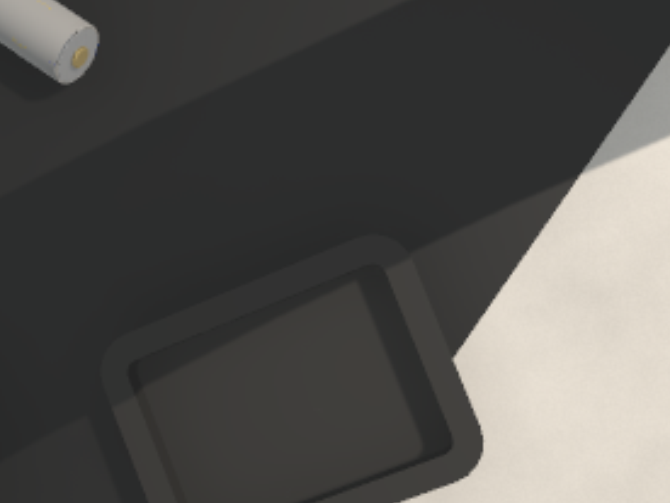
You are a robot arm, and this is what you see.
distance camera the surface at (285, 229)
Roughly 23.2cm
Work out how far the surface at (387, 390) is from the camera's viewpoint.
Roughly 22.4cm
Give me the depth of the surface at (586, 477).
Roughly 22.3cm
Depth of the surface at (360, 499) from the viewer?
Roughly 21.5cm
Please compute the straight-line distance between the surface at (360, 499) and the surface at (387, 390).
Roughly 3.0cm
